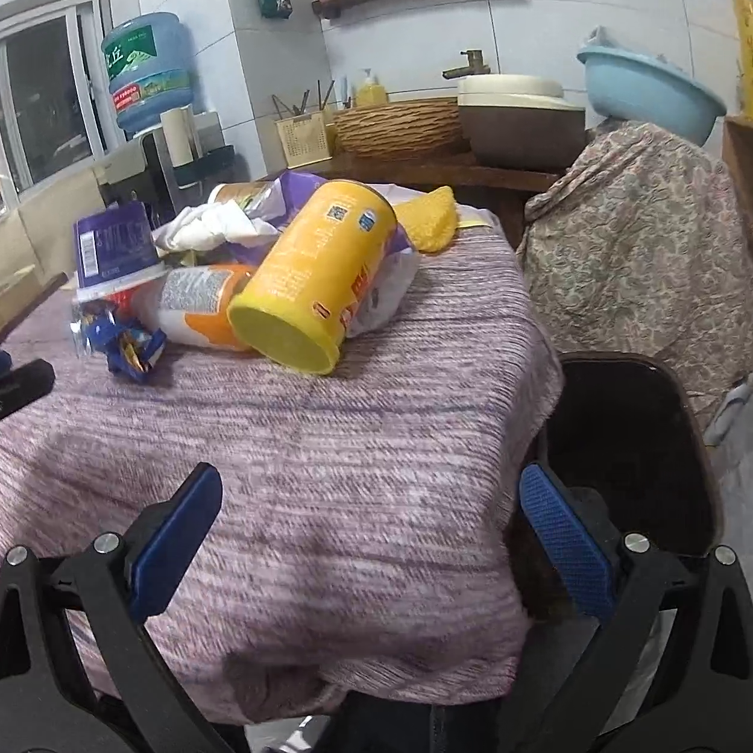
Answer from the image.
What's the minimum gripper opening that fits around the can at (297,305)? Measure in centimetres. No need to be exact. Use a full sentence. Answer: The can at (297,305) is approximately 6 cm in width.
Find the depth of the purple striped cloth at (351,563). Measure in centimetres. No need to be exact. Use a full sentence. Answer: From the lens, the purple striped cloth at (351,563) is about 14 cm away.
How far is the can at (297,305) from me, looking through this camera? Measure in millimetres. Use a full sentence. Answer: In camera coordinates, the can at (297,305) has a depth of 184 mm.
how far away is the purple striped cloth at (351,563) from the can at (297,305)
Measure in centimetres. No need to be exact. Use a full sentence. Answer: The actual distance between the can at (297,305) and the purple striped cloth at (351,563) is close to 12 cm.
